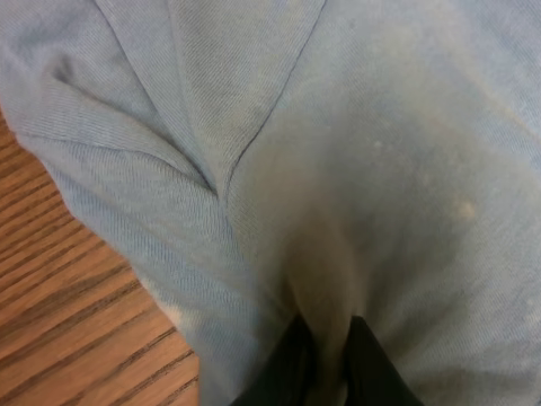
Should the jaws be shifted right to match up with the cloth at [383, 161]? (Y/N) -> Y
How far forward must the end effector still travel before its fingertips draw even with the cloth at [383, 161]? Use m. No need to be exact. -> The cloth at [383, 161]: 0.04 meters.
